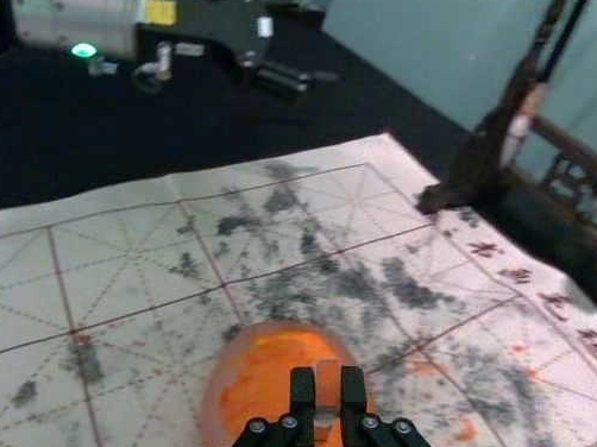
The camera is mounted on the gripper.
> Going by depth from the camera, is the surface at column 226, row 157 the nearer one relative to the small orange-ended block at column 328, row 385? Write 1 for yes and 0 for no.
0
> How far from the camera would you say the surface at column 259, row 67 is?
Approximately 34.0 centimetres
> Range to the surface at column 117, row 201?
Approximately 38.1 centimetres
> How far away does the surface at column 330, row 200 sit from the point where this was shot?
Approximately 42.3 centimetres
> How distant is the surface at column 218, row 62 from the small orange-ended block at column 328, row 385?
Approximately 27.8 centimetres
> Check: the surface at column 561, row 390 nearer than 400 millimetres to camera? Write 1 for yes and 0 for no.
1
